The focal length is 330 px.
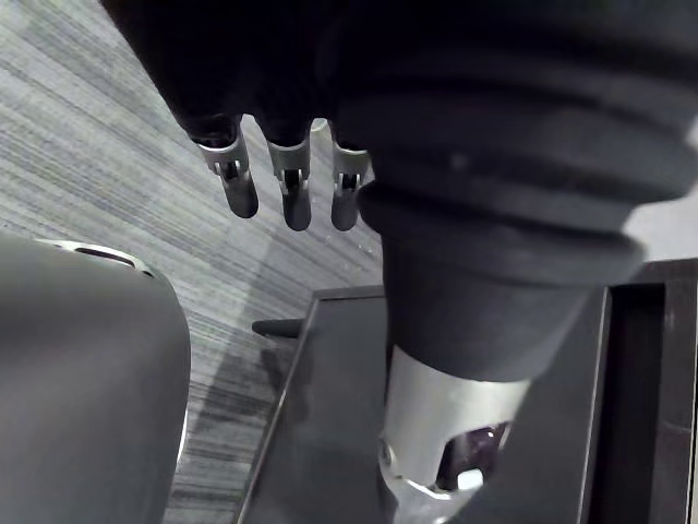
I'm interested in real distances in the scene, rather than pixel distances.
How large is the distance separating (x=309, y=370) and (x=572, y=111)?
1.567 feet

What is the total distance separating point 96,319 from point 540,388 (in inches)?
10.88

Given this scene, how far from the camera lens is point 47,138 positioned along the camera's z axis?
472 mm

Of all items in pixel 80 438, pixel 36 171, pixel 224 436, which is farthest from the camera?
pixel 224 436

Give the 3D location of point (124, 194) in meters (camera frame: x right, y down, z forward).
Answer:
(-0.374, -0.123, 0.528)

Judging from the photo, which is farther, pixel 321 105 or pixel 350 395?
pixel 350 395

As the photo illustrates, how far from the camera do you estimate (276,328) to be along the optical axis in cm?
61.3

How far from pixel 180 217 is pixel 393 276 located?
610 mm

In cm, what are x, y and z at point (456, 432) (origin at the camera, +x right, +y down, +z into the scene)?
(2.1, 3.5, 7.2)

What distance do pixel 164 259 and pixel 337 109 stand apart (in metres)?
0.594

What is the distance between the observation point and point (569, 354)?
236 mm

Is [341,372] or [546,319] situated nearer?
[546,319]

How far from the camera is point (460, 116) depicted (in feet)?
0.151

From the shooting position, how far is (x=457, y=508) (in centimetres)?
8.8

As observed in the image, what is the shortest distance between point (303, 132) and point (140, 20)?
1.98 inches

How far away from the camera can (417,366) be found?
0.070 metres

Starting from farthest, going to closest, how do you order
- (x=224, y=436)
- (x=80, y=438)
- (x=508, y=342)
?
(x=224, y=436), (x=80, y=438), (x=508, y=342)

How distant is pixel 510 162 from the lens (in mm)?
45

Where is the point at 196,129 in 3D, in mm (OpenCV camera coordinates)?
(-46, -40, 94)

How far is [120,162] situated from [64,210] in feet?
0.352

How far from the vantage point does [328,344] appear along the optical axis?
0.468 metres

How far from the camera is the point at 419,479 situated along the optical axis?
8.2 cm

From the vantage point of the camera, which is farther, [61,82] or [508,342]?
[61,82]
